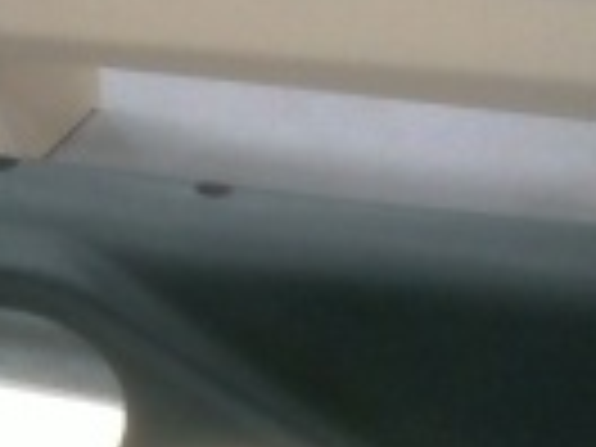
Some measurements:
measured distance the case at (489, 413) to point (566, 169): 212 cm
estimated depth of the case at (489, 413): 8 cm
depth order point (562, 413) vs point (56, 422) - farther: Point (56, 422)
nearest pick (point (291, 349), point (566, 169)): Point (291, 349)
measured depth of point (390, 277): 8 cm
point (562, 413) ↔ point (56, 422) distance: 37 cm
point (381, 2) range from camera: 153 cm
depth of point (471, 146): 222 cm
